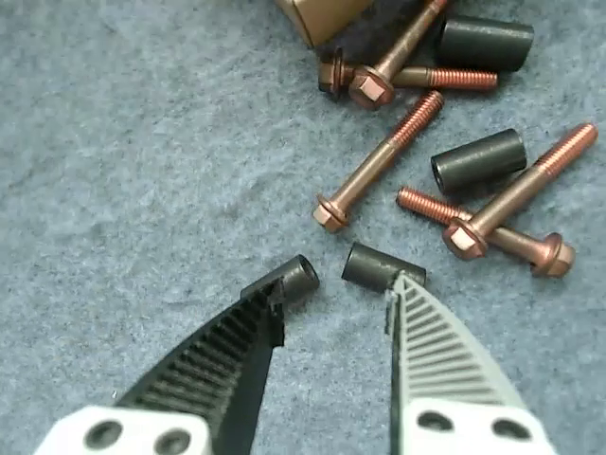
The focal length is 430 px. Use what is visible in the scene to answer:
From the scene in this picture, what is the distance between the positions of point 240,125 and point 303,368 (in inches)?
4.80

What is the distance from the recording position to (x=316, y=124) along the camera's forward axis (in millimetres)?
197

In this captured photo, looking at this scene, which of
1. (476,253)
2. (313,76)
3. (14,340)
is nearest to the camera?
(476,253)

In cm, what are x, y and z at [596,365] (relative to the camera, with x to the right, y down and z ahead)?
(12.9, 6.1, 18.8)

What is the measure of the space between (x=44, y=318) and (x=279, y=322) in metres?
0.175

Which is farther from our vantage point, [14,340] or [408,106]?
[14,340]

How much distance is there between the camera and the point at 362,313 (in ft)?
0.666

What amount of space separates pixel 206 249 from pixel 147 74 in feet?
0.295

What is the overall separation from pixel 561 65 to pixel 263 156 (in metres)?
0.133

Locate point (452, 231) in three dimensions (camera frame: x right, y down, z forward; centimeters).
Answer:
(6.0, 0.2, 17.2)

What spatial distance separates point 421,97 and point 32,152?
19.7cm

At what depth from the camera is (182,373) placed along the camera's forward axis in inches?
3.58

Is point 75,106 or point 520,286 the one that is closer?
point 520,286

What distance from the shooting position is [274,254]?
20.7 centimetres

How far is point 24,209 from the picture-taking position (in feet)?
0.747

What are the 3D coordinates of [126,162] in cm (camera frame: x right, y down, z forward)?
(-8.9, -3.2, 21.5)

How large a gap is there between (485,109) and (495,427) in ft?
0.478

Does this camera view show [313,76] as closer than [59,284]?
Yes

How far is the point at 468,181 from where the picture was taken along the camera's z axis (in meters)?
0.176

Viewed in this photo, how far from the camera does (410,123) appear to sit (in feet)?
0.598

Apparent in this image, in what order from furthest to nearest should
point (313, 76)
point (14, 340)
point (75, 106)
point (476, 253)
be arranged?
point (14, 340) > point (75, 106) > point (313, 76) > point (476, 253)

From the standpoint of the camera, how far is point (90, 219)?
8.72 inches

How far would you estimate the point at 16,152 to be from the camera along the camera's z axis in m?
0.225
